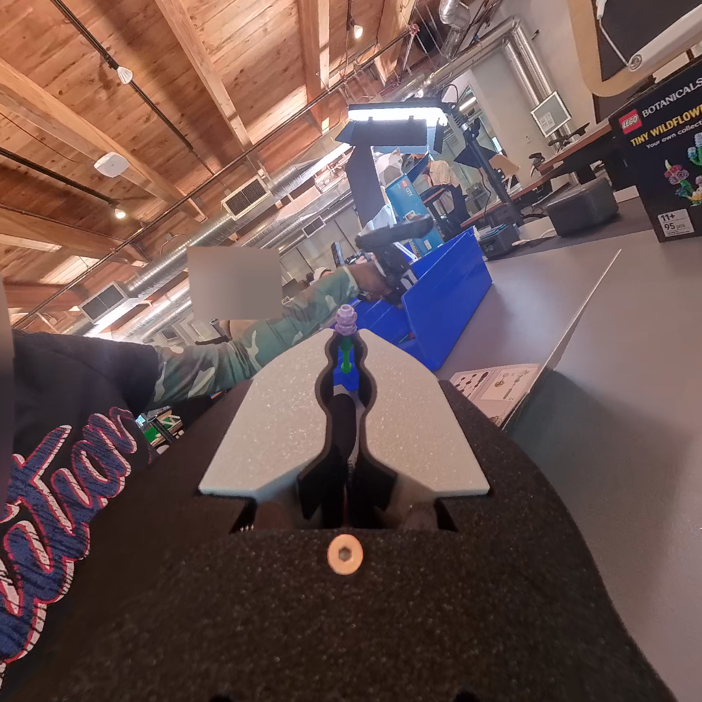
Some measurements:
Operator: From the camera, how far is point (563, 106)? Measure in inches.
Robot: The depth is 114.6 in.
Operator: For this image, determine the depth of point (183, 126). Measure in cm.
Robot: About 341.1 cm.
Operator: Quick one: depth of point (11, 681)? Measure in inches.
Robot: 6.2 in, roughly.
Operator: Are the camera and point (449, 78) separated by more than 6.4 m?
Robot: No
